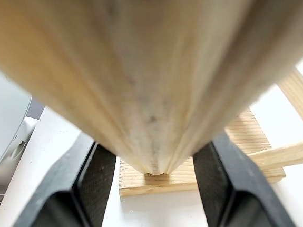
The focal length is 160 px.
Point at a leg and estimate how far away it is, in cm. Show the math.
Pixel: (152, 63)
Edges: (4, 74), (288, 74)
Span in pixels = 288 - 4 = 284 px
Physical span ≈ 7.3 cm
Depth = focal length × physical span / span in pixels = 160 × 7.3 / 284 = 4.1 cm
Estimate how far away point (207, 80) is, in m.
0.042
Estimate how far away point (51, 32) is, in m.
0.033
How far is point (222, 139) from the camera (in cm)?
6.9
